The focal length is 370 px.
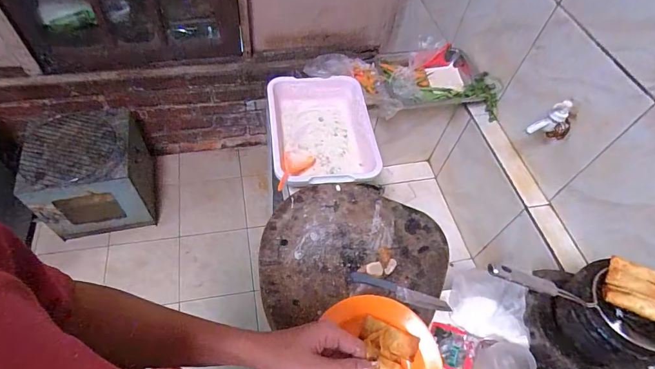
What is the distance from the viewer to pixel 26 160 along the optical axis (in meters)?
1.302

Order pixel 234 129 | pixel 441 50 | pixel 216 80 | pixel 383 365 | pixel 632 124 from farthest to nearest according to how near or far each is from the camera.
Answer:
1. pixel 234 129
2. pixel 216 80
3. pixel 441 50
4. pixel 632 124
5. pixel 383 365

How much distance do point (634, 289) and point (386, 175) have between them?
756 mm

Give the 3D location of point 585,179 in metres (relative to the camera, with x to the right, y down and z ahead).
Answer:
(0.524, -0.009, 0.803)

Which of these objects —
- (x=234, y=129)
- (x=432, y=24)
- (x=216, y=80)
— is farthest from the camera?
(x=234, y=129)

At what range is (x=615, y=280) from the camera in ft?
1.964

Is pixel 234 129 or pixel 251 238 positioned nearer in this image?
pixel 251 238

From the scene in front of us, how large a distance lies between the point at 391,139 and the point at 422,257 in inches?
20.98

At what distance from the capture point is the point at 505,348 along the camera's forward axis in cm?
64.9

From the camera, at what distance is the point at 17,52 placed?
128.5 cm

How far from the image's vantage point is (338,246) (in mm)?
720

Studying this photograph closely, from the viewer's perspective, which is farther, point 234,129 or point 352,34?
point 234,129

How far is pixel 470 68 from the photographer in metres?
1.141

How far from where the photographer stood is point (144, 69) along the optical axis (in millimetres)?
1529

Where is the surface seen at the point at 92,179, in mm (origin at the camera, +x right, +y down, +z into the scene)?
(-856, -17, 1296)

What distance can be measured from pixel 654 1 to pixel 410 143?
2.093ft

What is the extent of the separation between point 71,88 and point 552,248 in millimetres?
1710

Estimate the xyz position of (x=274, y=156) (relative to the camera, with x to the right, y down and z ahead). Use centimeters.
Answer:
(-11.6, -5.9, 79.6)

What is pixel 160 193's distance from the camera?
5.468 feet

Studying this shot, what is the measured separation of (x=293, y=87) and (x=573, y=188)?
679 millimetres

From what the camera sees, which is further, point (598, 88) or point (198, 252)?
point (198, 252)

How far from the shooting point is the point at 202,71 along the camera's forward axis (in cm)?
156.0

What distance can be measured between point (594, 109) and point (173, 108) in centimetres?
152.3
